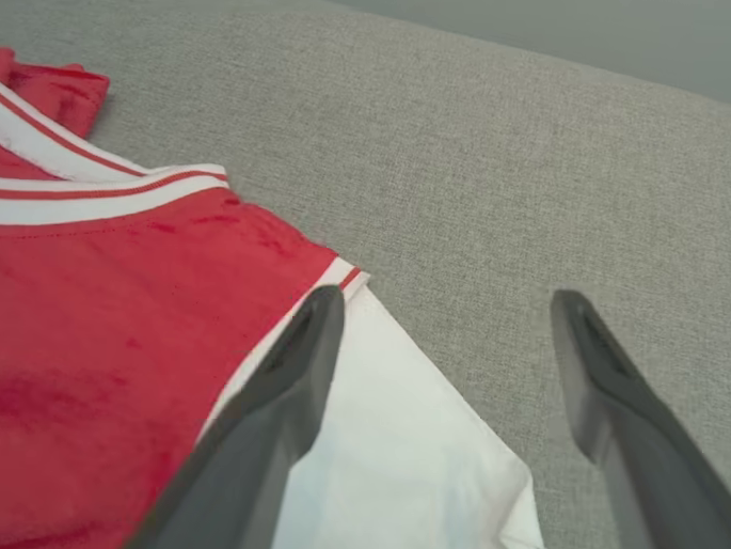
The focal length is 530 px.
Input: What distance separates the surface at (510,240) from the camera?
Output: 238 millimetres
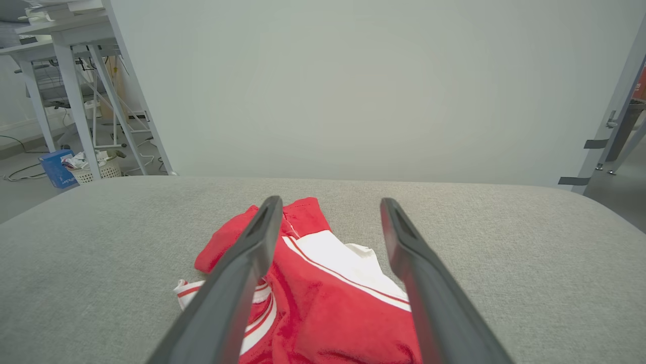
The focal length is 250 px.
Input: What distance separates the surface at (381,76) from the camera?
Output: 555 millimetres
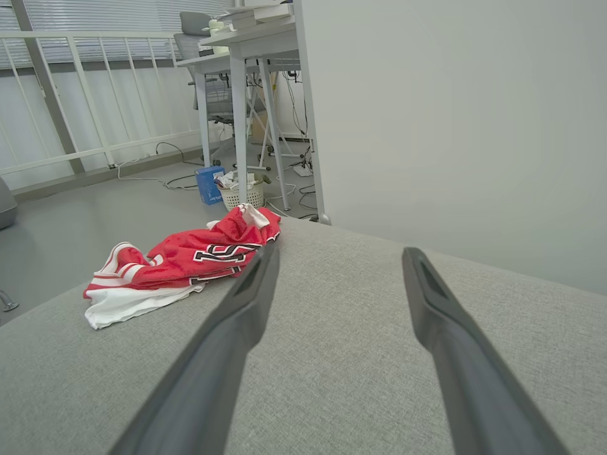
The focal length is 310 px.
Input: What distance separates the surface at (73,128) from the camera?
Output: 2481 millimetres
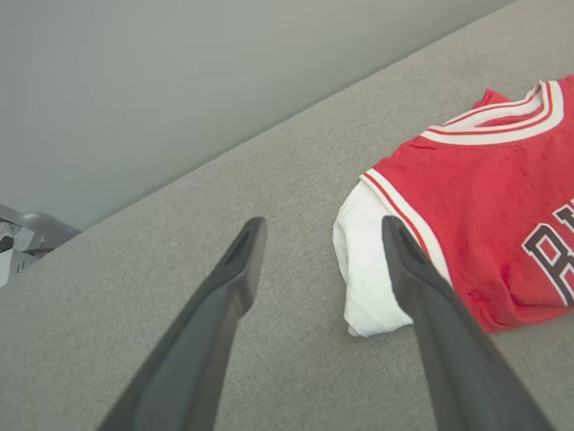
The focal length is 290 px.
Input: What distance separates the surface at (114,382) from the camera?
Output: 249 millimetres
